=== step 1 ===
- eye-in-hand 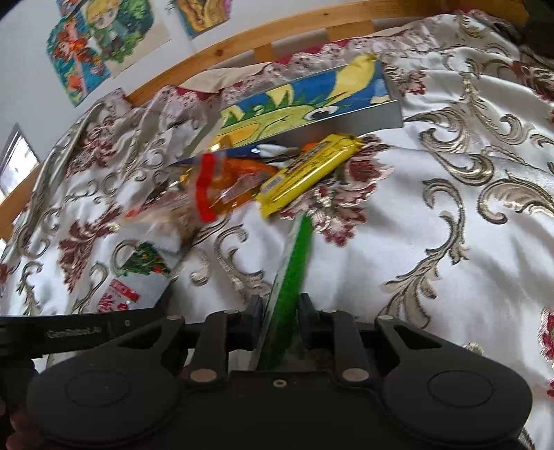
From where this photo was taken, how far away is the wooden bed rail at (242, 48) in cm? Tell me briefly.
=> It's about 52.2 centimetres away.
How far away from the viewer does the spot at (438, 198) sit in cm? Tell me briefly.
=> It's about 17.4 centimetres away.
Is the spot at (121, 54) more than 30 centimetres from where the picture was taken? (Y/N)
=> Y
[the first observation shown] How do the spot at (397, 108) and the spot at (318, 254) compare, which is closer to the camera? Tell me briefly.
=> Closer: the spot at (318, 254)
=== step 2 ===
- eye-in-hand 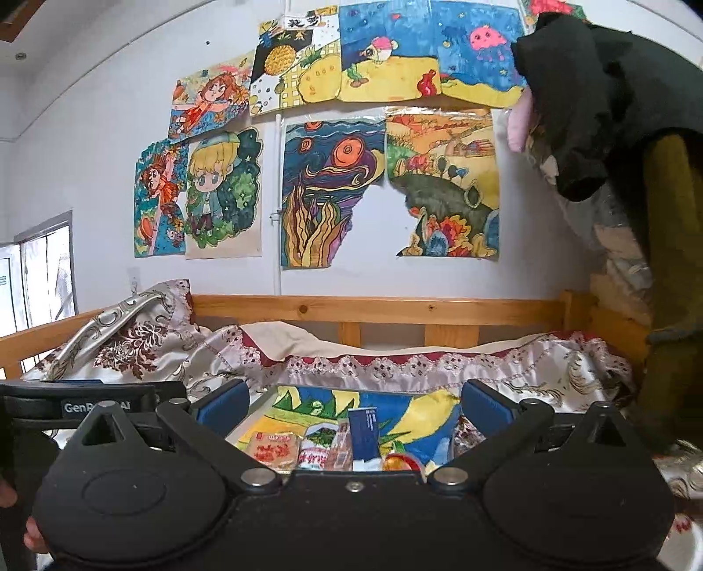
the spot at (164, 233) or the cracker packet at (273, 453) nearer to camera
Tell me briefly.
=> The cracker packet at (273, 453).
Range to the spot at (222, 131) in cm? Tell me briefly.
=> 78.4 centimetres or so.
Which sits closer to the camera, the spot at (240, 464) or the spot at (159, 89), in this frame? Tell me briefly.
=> The spot at (240, 464), it seems.
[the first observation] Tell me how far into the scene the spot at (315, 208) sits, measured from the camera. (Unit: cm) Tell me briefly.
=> I'd say 21.5 centimetres.
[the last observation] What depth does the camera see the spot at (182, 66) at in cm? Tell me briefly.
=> 77.7 centimetres, roughly.
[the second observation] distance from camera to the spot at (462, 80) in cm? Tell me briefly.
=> Maybe 63.5 centimetres.
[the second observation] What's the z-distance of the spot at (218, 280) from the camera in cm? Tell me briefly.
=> Maybe 85.6 centimetres.
